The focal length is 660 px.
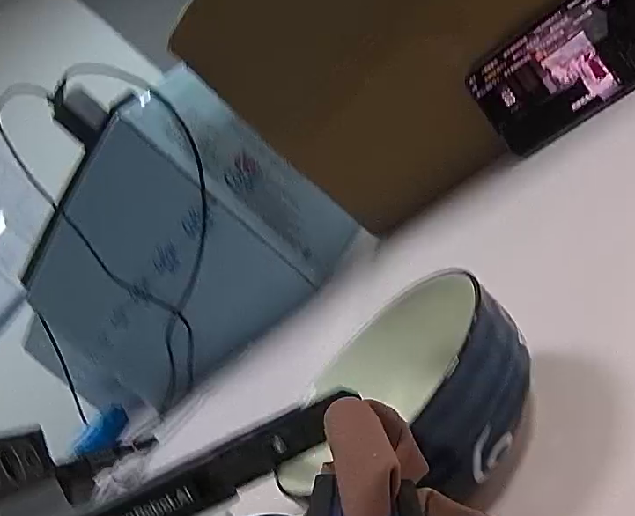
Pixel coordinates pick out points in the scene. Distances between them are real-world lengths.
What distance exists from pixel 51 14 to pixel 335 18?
3603 mm

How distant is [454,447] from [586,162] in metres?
0.246

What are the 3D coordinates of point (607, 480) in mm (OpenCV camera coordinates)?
(94, 71, 189)

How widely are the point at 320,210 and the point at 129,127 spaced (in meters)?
0.236

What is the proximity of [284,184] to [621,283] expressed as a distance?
0.509m

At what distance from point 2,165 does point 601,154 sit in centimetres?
323.8

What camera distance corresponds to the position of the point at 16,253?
2.941m

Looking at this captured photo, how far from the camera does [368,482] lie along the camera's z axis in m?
0.112

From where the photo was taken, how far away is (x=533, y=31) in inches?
17.49

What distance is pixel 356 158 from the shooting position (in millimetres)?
603

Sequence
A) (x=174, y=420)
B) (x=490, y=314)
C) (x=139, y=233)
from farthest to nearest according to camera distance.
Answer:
(x=174, y=420) → (x=139, y=233) → (x=490, y=314)

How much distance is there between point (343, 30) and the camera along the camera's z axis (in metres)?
0.525

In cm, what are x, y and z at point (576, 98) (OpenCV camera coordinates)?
(18.4, -11.9, 43.8)

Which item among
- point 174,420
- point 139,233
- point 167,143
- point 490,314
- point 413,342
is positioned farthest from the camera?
point 174,420

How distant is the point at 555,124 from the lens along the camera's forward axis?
45.7cm

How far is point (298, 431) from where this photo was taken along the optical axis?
283 mm

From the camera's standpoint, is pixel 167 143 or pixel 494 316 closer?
pixel 494 316

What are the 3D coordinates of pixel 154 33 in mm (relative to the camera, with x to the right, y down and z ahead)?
(-1023, -1415, 3863)

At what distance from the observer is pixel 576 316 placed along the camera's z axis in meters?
0.277

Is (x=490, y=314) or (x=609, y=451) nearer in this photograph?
(x=609, y=451)

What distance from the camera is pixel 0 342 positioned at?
2.737 meters

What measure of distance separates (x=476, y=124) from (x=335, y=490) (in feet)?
1.513

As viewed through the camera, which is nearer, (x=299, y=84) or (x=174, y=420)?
(x=299, y=84)
